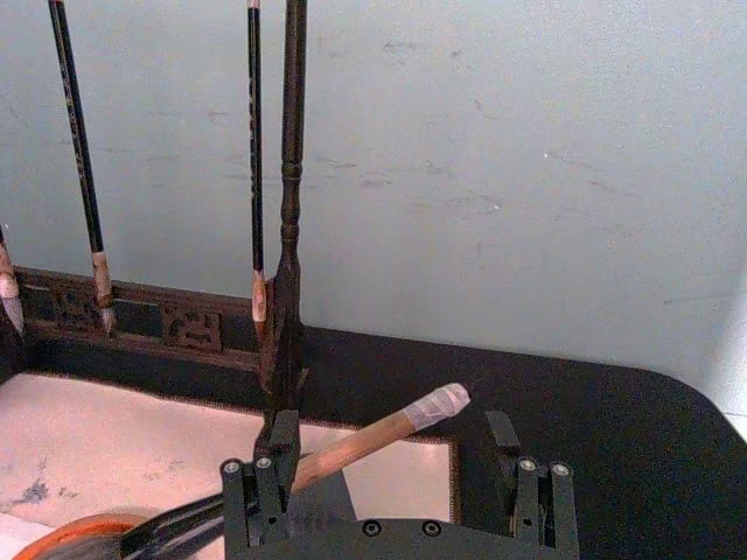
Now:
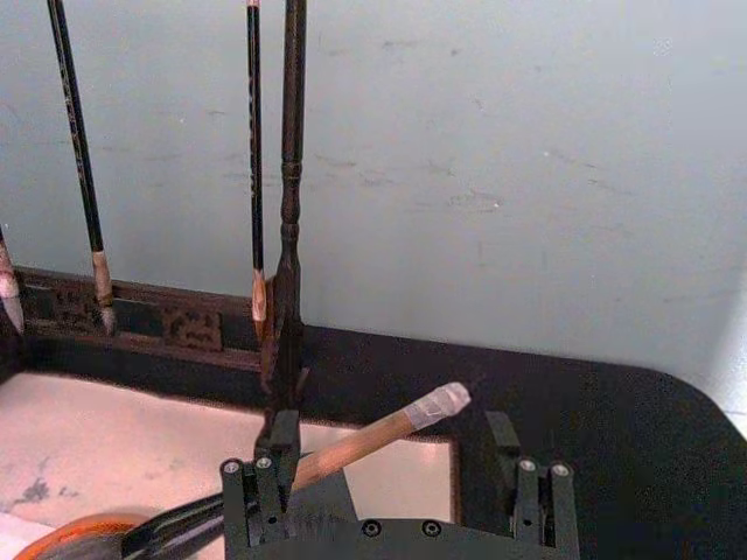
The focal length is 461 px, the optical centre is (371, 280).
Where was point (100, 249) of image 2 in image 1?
[101, 249]
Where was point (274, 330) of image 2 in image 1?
[274, 331]
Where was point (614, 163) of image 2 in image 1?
[614, 165]
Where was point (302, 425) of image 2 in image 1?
[302, 425]
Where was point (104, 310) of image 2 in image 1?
[104, 311]
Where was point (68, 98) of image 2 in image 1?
[68, 99]
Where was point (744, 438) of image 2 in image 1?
[743, 439]
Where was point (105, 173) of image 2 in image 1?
[105, 174]
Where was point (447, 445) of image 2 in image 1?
[447, 445]
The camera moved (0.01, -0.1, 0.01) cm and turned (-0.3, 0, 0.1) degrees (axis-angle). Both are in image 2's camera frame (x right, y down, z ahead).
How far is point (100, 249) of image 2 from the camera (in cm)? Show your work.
Same point in image 1: (101, 249)
Lens distortion: small
With the camera's turn undone = (101, 249) rotated by (0.3, 0, -0.1) degrees = (101, 247)
Parallax in y = 247 - 249 = -2 px, too small to triangulate
Estimated depth ~ 32.0 cm
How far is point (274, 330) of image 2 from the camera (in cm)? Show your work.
Same point in image 1: (274, 331)
Lens distortion: small
With the camera's turn undone = (274, 331) rotated by (0.3, 0, -0.1) degrees = (274, 329)
Parallax in y = 329 - 330 = -1 px, too small to triangulate
Estimated depth ~ 31.8 cm
